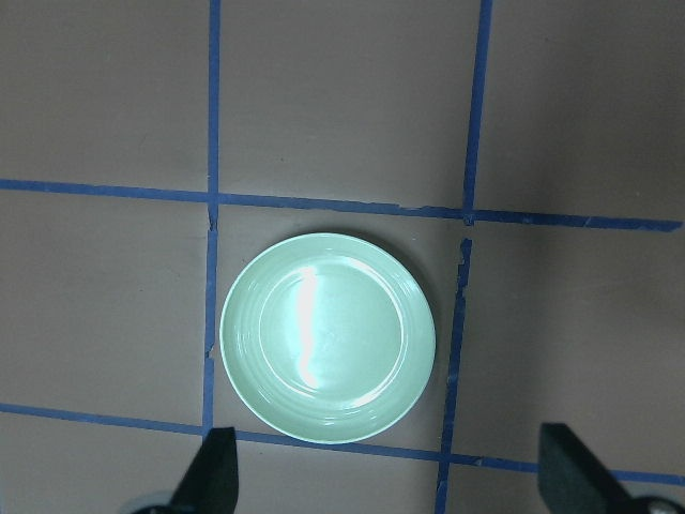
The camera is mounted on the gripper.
- the green plate located at <326, 338> depth from viewpoint: 48.2 cm
- the spot at pixel <20, 36> depth from viewpoint: 47.1 cm
- the spot at pixel <445, 103> depth from viewpoint: 44.3 cm
